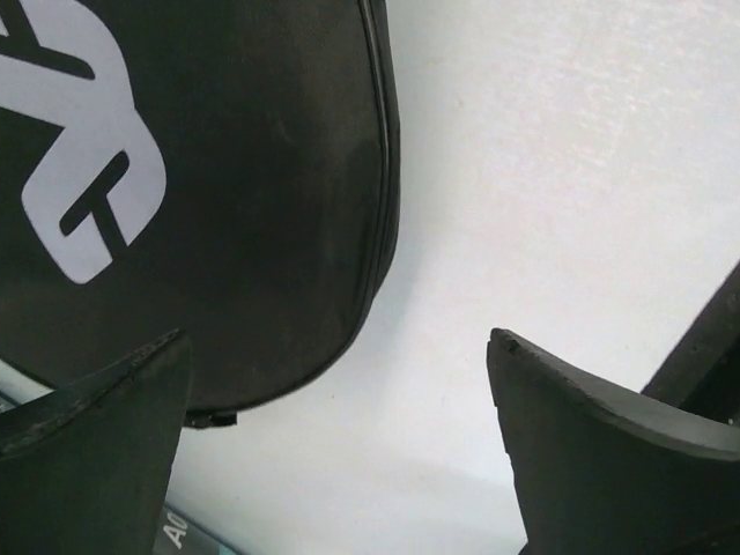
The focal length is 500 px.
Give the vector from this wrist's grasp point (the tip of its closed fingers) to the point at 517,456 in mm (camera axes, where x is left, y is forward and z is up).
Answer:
(-46, -23, -26)

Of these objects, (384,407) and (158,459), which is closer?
(158,459)

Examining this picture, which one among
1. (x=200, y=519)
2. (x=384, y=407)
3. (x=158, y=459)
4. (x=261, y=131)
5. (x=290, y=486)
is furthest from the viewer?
(x=200, y=519)

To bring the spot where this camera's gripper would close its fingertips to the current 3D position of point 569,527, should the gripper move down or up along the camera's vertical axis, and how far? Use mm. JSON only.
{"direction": "down", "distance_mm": 30}

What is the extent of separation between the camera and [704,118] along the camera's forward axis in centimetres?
16.3

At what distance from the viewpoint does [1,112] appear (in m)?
0.164

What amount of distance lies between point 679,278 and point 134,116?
203mm

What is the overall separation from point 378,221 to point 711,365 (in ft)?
0.510

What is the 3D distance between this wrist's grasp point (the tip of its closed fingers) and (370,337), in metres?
0.074

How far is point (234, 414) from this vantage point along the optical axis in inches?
9.08

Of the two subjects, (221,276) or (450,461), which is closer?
(221,276)

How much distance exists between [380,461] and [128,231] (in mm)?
169

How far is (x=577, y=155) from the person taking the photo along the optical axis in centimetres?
17.3

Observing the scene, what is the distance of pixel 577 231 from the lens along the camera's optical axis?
0.611 feet

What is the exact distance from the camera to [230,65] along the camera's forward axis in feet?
0.488

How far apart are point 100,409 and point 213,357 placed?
4.56 inches

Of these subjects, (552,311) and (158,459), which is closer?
(158,459)

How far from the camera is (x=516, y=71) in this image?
0.532ft

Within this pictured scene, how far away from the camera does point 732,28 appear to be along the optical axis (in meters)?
0.150

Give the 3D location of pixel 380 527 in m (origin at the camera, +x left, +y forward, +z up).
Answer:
(-0.006, 0.288, -0.146)

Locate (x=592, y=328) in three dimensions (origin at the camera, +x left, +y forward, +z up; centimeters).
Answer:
(-9.0, 20.6, -2.1)

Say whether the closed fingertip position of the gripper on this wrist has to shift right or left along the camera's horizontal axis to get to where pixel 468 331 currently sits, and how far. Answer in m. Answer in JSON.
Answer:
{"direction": "right", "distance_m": 0.051}

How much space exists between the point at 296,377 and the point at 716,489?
0.542ft

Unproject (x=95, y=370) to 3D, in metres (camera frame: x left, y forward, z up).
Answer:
(0.124, 0.216, -0.042)

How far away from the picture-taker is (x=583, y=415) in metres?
0.092

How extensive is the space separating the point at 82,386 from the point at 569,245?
0.165m

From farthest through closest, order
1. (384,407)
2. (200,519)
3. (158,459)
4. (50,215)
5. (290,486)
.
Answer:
(200,519), (290,486), (384,407), (50,215), (158,459)
